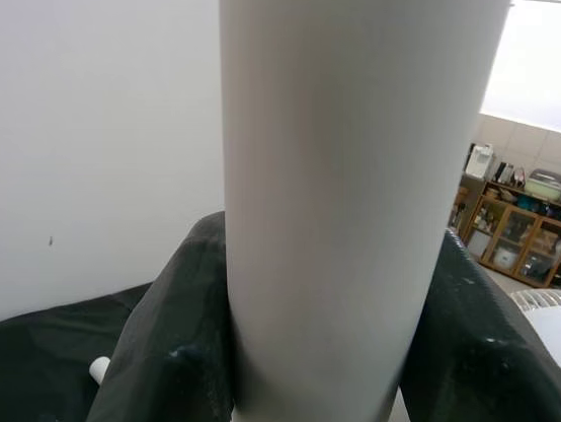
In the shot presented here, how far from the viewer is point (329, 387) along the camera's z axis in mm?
62

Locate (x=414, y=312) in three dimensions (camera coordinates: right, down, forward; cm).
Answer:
(2.0, 1.5, 6.2)

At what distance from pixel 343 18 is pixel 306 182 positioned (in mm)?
21

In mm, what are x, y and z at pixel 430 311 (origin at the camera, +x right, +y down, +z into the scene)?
(23, 15, 62)

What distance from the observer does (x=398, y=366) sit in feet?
0.22

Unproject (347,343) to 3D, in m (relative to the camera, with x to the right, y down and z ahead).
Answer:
(0.010, 0.019, 0.059)

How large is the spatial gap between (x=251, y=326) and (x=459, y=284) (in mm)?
32

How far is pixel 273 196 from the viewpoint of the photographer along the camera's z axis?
0.174 feet

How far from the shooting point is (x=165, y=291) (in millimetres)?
61

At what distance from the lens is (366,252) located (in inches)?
2.09

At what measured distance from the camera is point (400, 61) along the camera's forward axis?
5.2 cm

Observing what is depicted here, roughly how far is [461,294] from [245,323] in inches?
1.27

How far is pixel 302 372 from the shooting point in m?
0.06

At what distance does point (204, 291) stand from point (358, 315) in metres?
0.02

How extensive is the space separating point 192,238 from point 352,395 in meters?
0.04

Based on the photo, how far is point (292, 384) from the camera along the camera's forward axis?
0.06m

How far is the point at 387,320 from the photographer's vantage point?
59mm
